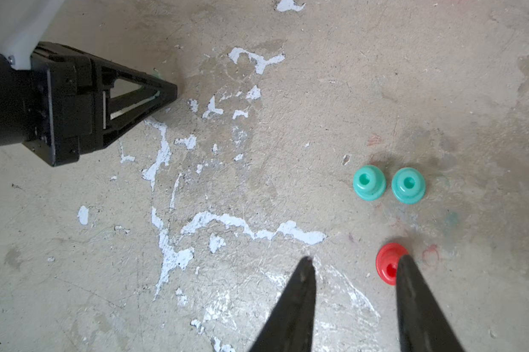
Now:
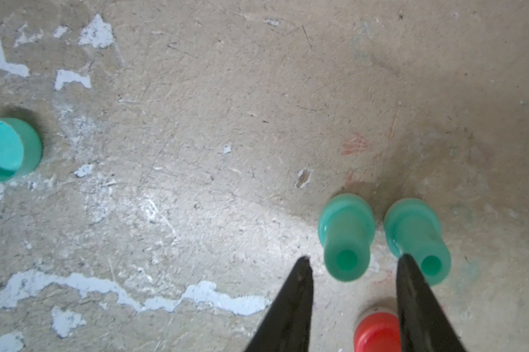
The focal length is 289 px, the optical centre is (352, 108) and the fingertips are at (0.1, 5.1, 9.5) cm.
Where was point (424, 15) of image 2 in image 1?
[408, 72]
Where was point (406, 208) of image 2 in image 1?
[404, 174]
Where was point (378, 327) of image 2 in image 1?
[392, 257]
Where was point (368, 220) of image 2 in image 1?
[383, 183]
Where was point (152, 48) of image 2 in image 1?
[276, 97]
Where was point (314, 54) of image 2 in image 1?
[352, 95]
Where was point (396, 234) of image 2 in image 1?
[399, 192]
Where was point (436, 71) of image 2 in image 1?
[417, 98]
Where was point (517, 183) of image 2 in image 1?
[476, 160]
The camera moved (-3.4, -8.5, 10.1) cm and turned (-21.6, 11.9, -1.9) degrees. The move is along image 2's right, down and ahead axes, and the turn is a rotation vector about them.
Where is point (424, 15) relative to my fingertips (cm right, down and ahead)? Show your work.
In image 1: (408, 72)
Lens distortion: small
Corrected for the turn = (408, 72) rotated by (21.6, -11.9, 1.9) degrees = (353, -47)
Disparity in x = 353 - 424 = -71 px
Pixels from centre = 353 - 352 = 1 px
Depth = (focal length · move right - pixels from centre · move ahead) / disparity = (289 · (-3.4) - 1 · 10.1) / (-71) = (-982.6 - 10.1) / (-71) = -992.7 / (-71) = 14.0 cm
Right of the camera ≈ 3.5 cm
Down from the camera ≈ -4.2 cm
From the fingertips = (right, down, depth) - fingertips = (3.5, -4.2, 14.0) - (0.1, 5.1, 9.5) = (3.4, -9.3, 4.5) cm
Between the fingers? no
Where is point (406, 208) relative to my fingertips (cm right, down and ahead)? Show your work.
In image 1: (404, 174)
Lens distortion: small
Corrected for the turn = (404, 174) rotated by (21.6, -11.9, 1.9) degrees = (342, 64)
Disparity in y = 64 - 208 = -144 px
Pixels from centre = 64 - 108 = -44 px
Depth = (focal length · move down - pixels from centre · move ahead) / disparity = (289 · (-8.5) - (-44) · 10.1) / (-144) = (-2456.5 - (-444.4)) / (-144) = -2012.1 / (-144) = 14.0 cm
Right of the camera ≈ 2.6 cm
Down from the camera ≈ 4.5 cm
From the fingertips = (right, down, depth) - fingertips = (2.6, 4.5, 14.0) - (0.1, 5.1, 9.5) = (2.5, -0.6, 4.5) cm
Between the fingers? no
